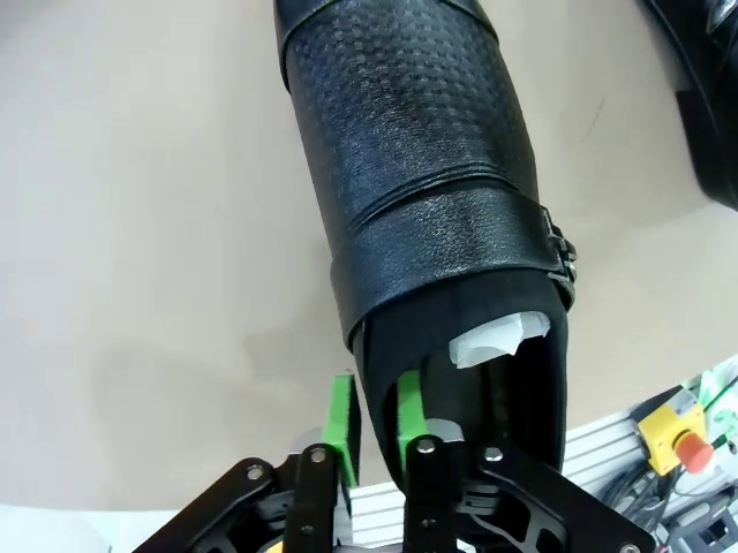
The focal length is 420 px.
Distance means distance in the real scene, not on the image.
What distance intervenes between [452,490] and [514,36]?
181 mm

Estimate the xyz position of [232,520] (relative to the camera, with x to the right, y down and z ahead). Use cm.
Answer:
(-3.3, 5.6, 8.4)

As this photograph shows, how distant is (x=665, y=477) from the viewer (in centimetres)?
41.3

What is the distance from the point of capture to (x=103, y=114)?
0.16m

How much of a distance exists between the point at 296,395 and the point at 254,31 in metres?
0.18

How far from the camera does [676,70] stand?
163 millimetres

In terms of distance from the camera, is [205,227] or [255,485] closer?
[255,485]

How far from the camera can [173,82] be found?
16.0 cm

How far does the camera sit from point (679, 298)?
20.7 cm

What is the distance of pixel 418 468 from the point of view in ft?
0.30

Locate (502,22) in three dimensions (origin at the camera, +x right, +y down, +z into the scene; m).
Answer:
(0.059, -0.118, 0.157)

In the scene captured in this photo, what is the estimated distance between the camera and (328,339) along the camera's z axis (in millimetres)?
204

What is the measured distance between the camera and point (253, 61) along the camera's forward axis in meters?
0.16

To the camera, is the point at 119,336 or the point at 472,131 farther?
the point at 119,336

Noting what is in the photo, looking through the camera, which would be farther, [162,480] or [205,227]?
[162,480]

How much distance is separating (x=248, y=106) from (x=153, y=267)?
90mm

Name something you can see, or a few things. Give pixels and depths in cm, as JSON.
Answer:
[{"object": "red button", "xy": [694, 453], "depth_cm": 31.7}, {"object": "black shoe", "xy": [427, 196], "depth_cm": 10.5}]

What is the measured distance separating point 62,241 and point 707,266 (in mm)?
374
